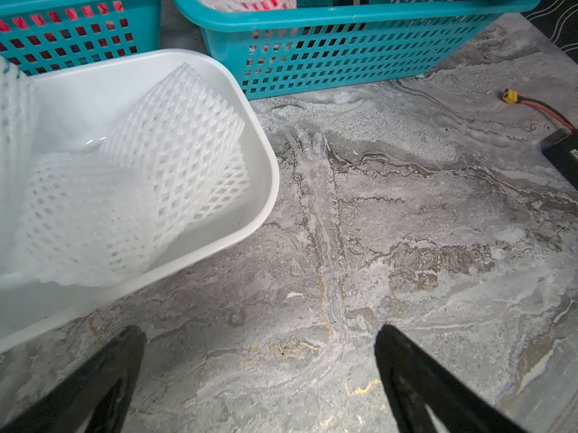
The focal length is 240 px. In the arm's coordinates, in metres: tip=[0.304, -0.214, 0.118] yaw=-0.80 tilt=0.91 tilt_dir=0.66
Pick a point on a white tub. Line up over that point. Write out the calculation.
White tub: pixel (271, 179)
Spot straight below the gripper: (243, 333)
Error right in the picture ~ 0.013 m
Error up in the picture ~ 0.092 m
Picture right, in the arm's axes = (cos(yaw), sin(yaw)) = (cos(-0.80), sin(-0.80)) = (0.697, -0.717)
Picture up, in the arm's axes = (-sin(yaw), cos(yaw)) = (0.717, 0.697)
Move = error right * picture right + error up * picture up = 0.013 * (0.697, -0.717) + 0.092 * (0.717, 0.697) = (0.075, 0.055) m
Target = tip + move = (0.304, -0.214) + (0.075, 0.055) = (0.379, -0.159) m
Distance to move = sqrt(0.075**2 + 0.055**2) = 0.093 m
Lined up already (within 0.02 m)? 0.093 >= 0.02, so no
